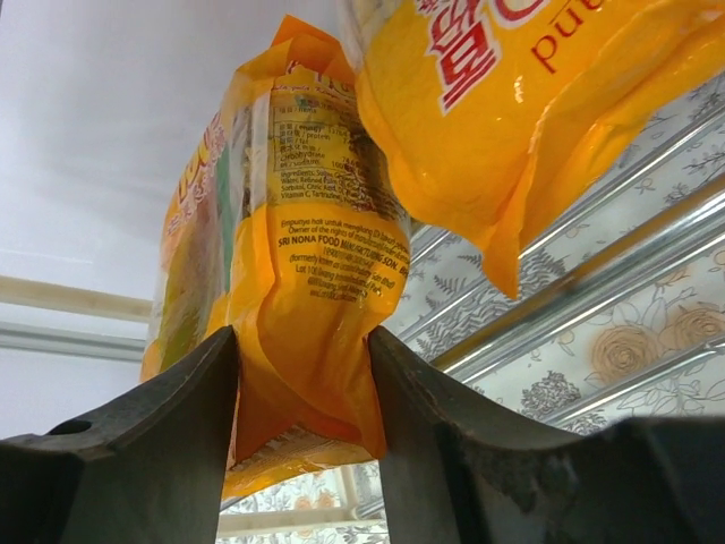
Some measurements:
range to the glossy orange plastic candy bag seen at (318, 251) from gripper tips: 3 cm
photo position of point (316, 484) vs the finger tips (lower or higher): lower
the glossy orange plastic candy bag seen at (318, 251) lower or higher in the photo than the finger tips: higher
